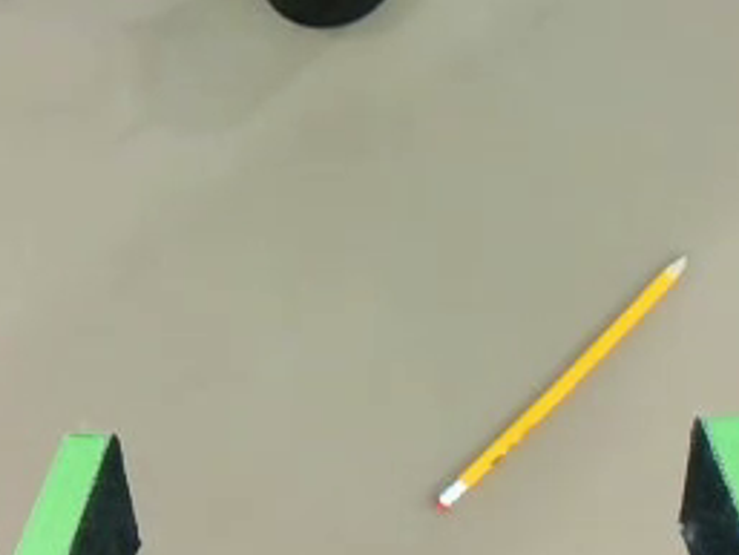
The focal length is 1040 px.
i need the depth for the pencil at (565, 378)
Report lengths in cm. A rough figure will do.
around 52 cm

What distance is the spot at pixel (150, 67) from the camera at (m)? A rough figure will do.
around 0.59 m

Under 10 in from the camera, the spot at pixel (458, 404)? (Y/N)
N

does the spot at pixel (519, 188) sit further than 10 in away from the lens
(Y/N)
Y

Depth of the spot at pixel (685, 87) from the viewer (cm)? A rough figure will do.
around 56 cm

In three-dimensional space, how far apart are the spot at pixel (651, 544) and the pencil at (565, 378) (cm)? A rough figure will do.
around 10 cm

